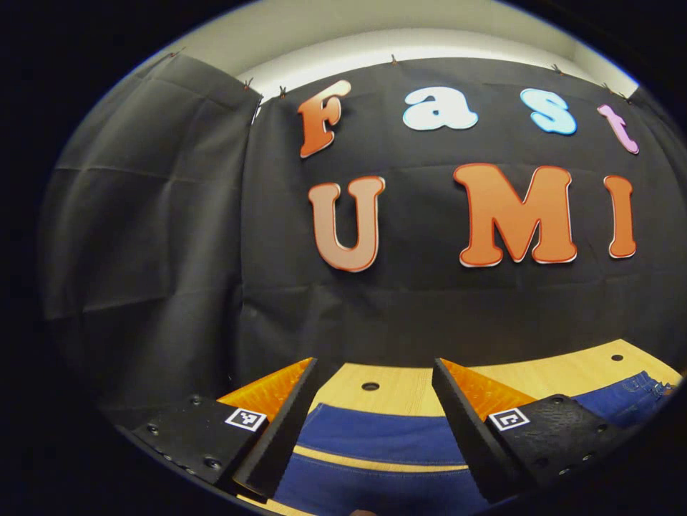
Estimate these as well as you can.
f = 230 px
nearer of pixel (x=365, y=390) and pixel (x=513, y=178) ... Pixel (x=513, y=178).
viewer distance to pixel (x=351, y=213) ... 70.3 centimeters.
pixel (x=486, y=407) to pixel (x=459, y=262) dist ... 56.8 centimeters.
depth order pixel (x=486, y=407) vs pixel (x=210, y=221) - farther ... Pixel (x=210, y=221).
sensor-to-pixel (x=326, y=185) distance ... 72.6 centimeters.
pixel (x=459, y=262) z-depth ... 56.9 centimeters.
